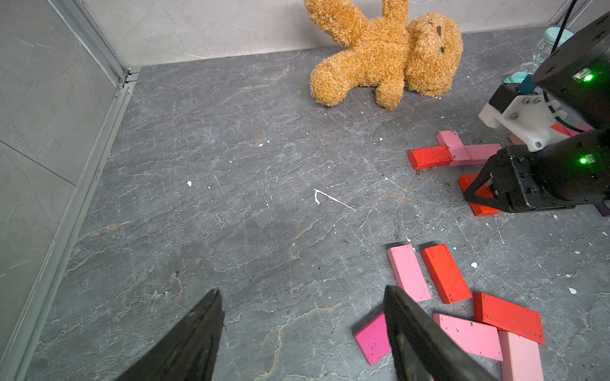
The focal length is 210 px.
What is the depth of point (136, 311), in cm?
25.3
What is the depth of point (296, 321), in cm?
24.7
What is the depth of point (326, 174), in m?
0.345
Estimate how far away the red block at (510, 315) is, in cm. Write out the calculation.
Real size ≈ 3.0 cm
Opposite edges: (505, 330), (515, 304)
Size in the image = √((515 - 505)² + (330 - 304)²) = 28 px
Depth = focal length × real size / size in the image = 210 × 3.0 / 28 = 22.5 cm
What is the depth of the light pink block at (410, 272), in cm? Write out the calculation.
Real size ≈ 3.3 cm
Opposite edges: (396, 279), (420, 269)
Size in the image = √((420 - 396)² + (279 - 269)²) = 26 px
Depth = focal length × real size / size in the image = 210 × 3.3 / 26 = 26.7 cm
